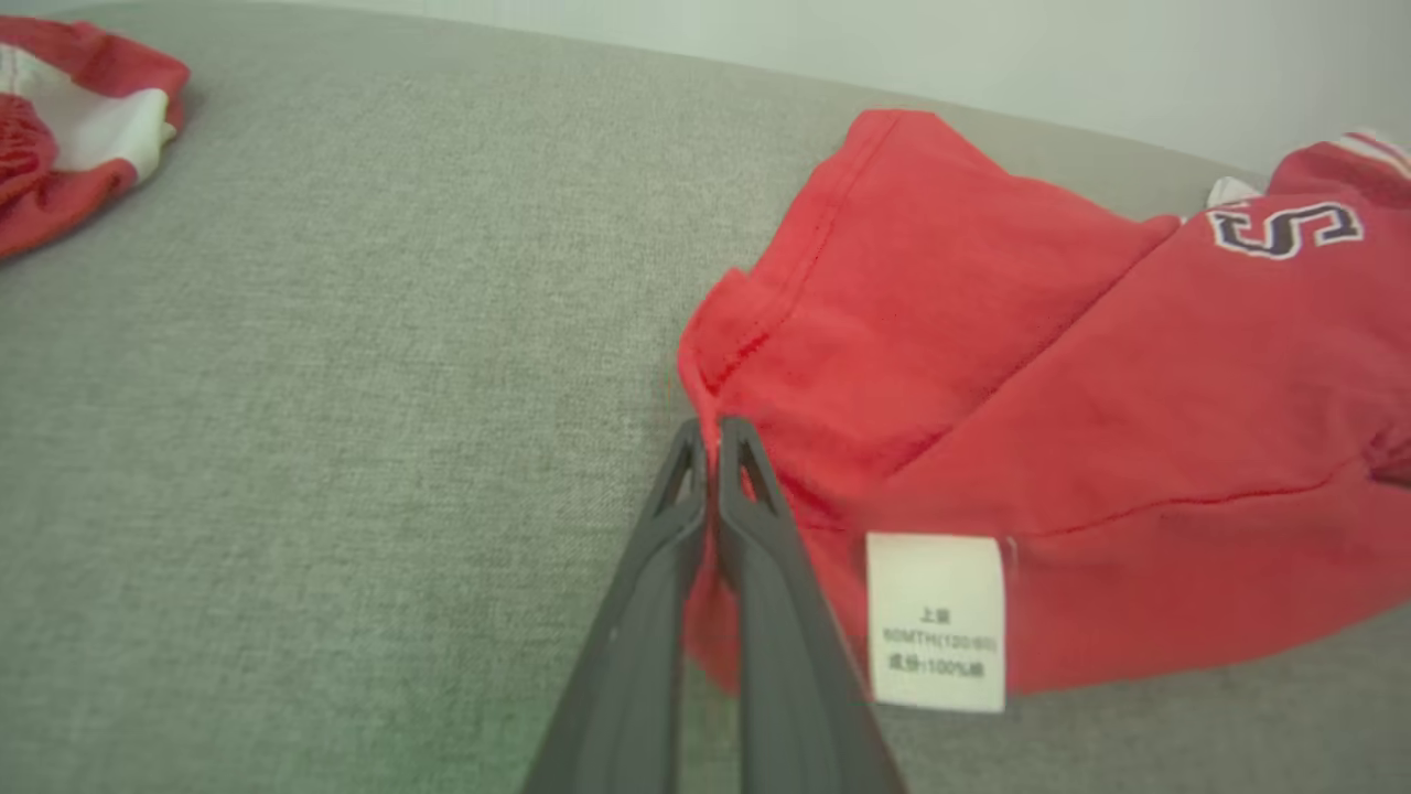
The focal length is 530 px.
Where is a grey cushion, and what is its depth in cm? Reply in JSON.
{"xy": [345, 406], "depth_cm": 12.8}
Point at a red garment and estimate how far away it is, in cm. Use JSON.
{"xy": [1061, 378], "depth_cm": 14.1}
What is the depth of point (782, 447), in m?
0.136
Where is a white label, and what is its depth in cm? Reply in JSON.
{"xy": [948, 560], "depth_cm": 11.6}
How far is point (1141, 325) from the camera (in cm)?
15.5
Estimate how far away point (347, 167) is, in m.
0.177
